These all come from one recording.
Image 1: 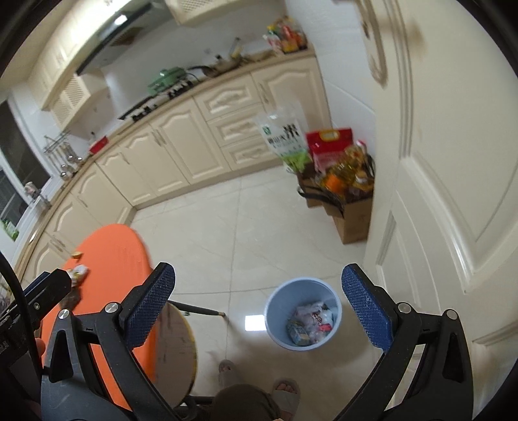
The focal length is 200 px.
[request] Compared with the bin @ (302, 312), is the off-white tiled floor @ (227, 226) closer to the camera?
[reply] No
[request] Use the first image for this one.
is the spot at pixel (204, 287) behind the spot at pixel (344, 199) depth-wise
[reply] Yes
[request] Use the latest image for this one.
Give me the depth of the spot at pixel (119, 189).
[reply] Around 170 cm
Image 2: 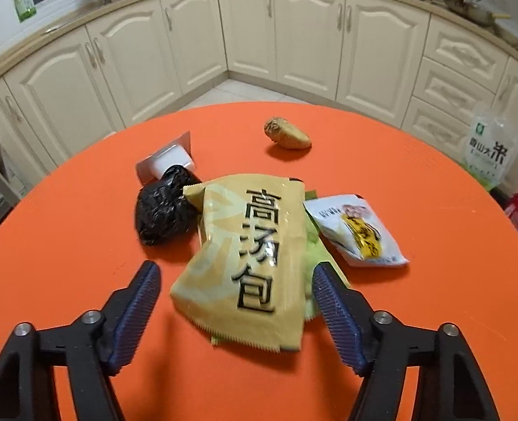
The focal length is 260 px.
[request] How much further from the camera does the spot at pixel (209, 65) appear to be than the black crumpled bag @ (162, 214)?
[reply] Around 134 cm
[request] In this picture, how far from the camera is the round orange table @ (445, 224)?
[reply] Around 16 cm
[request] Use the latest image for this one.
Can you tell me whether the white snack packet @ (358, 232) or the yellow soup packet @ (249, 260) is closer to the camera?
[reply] The yellow soup packet
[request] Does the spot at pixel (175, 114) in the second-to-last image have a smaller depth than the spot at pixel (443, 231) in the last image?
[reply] No
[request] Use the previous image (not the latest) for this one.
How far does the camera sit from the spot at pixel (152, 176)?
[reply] Around 160 cm
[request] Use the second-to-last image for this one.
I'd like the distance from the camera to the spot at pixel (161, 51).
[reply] Around 121 cm
